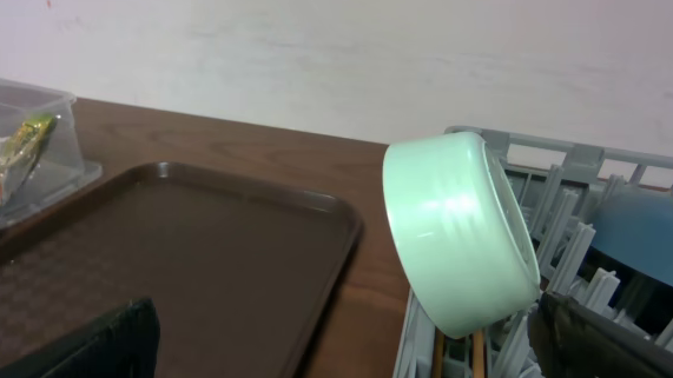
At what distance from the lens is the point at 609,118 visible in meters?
0.513

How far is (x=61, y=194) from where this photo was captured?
43.2 cm

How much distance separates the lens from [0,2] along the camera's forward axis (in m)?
0.677

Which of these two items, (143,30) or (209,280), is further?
(143,30)

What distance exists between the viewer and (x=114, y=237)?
37.8cm

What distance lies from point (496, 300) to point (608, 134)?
502 mm

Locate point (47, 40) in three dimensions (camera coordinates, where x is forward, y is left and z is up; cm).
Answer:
(68.9, 52.4, 27.0)

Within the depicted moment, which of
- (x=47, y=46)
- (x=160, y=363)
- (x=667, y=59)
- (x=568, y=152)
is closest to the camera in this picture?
(x=160, y=363)

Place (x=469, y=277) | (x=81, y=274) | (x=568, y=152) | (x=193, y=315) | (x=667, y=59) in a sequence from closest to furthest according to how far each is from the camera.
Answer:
(x=469, y=277) < (x=193, y=315) < (x=81, y=274) < (x=568, y=152) < (x=667, y=59)

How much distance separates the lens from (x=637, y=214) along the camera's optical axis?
26.7 cm

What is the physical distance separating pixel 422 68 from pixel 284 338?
16.48 inches

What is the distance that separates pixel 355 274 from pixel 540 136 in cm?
37.1

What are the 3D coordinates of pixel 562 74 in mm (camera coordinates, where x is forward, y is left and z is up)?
(504, -302, 153)

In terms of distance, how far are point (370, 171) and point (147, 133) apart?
356mm

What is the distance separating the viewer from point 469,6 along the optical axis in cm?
49.6

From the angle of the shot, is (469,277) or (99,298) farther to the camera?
(99,298)

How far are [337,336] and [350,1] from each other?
44.3cm

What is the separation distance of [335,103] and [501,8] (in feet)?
0.864

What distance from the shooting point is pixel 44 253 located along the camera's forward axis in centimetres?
35.2

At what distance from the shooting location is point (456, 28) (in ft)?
1.682

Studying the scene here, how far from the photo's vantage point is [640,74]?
48.1 centimetres

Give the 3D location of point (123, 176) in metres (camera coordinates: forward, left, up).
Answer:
(0.463, 0.259, 0.016)

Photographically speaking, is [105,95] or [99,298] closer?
[99,298]
